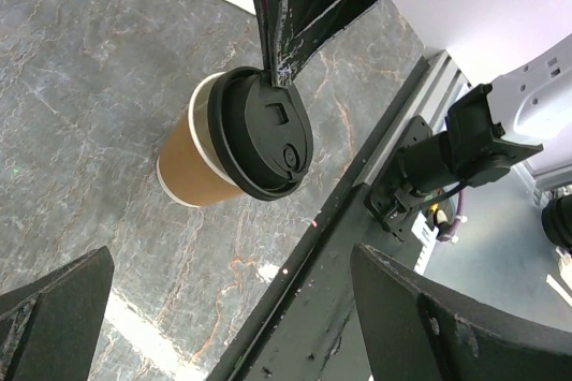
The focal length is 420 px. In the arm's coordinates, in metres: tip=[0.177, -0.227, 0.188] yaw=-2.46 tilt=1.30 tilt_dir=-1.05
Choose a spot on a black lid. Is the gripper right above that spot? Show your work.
Black lid: pixel (261, 132)
Spot straight below the gripper: (102, 314)
Error right in the image ≈ 0.052 m
Error up in the image ≈ 0.096 m
Image right, in the arm's axes = (cos(yaw), sin(yaw)) = (cos(-2.46), sin(-2.46)) = (-0.777, -0.630)
Image up, in the arm's axes = (-sin(yaw), cos(yaw)) = (0.630, -0.777)
Move = error right × image right + error up × image up = 0.052 × (-0.777, -0.630) + 0.096 × (0.630, -0.777) = (0.020, -0.107) m
Target = tip + move = (0.177, -0.227) + (0.020, -0.107) = (0.197, -0.334) m
Length of the move = √(0.020² + (-0.107)²) = 0.109 m
Lined up (within 0.02 m)? 0.109 ≥ 0.02, so no
